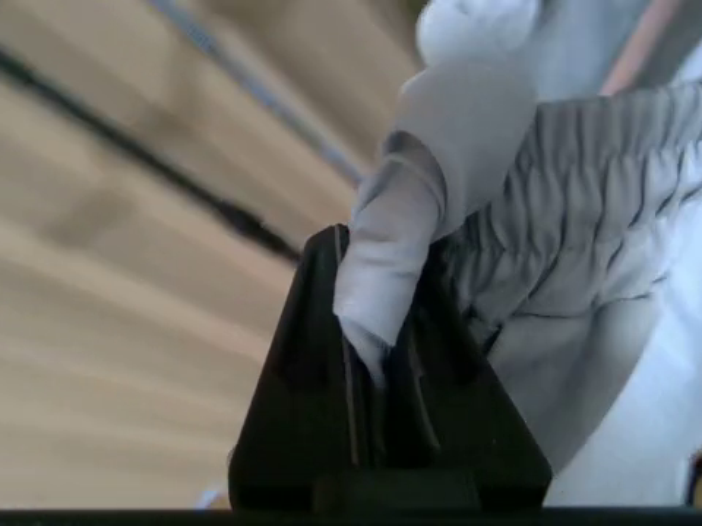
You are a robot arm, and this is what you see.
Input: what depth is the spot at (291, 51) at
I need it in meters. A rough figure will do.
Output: 0.66m
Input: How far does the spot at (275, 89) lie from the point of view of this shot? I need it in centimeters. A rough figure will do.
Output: 68cm
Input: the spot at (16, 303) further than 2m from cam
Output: no
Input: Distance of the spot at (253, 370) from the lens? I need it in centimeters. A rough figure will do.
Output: 111cm
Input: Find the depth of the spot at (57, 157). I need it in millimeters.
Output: 628mm
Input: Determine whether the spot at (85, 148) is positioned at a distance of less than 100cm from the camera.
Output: yes
